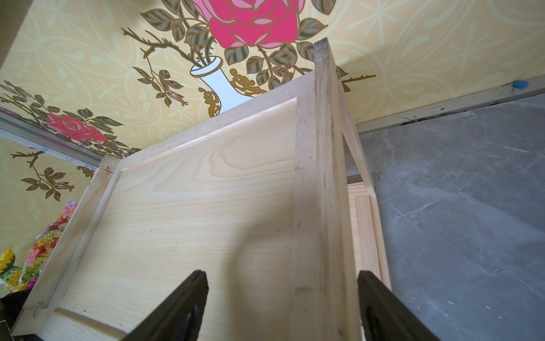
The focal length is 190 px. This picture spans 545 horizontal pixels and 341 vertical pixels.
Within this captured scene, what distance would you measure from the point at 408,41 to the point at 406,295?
0.29 m

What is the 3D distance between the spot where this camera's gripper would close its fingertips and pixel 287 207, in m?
0.04

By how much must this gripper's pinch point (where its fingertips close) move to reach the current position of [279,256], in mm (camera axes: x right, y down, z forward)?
(0, -9, 5)

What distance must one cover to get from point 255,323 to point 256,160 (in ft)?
0.29

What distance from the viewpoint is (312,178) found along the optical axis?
9.9 centimetres

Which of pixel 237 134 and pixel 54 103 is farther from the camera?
pixel 54 103

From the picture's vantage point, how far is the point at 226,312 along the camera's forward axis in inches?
4.01

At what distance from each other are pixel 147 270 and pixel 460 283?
30.9 cm

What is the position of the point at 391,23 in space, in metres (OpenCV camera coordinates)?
(0.137, -0.166, 0.231)

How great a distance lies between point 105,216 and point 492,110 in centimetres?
51.5

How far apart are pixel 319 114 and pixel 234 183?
7.5cm

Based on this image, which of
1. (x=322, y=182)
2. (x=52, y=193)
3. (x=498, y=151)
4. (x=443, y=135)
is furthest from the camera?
(x=52, y=193)

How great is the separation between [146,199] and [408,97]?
392 mm

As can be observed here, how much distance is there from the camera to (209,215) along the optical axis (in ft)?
0.46

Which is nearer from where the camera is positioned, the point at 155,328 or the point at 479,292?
the point at 155,328

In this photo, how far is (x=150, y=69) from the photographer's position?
32.2cm

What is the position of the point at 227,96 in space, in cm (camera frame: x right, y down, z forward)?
(-9.4, -12.9, 35.5)

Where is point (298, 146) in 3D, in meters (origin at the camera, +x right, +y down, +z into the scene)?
(0.013, -0.015, 0.119)

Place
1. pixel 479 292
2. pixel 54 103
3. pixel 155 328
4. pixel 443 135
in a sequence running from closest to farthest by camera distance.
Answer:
pixel 155 328 → pixel 479 292 → pixel 443 135 → pixel 54 103

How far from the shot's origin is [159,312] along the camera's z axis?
0.07m

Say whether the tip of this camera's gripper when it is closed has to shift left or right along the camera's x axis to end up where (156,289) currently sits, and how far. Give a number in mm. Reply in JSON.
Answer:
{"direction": "left", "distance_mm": 87}

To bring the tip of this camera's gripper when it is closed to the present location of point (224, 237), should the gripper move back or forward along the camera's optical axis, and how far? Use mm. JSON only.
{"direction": "forward", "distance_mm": 29}

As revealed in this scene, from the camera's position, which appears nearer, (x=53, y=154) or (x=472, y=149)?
(x=472, y=149)

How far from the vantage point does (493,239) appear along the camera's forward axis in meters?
0.21

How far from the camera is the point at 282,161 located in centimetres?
12.5

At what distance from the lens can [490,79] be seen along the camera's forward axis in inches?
10.68

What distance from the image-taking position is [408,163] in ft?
0.93
